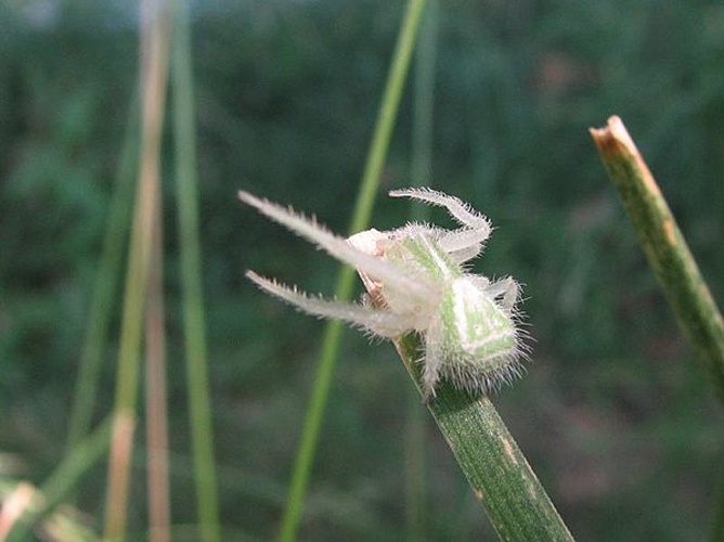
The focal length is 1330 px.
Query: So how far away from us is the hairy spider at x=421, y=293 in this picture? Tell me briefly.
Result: About 2 inches from the camera.
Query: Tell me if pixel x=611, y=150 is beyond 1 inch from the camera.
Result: yes
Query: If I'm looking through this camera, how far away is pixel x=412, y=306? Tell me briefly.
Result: Its depth is about 2 inches.
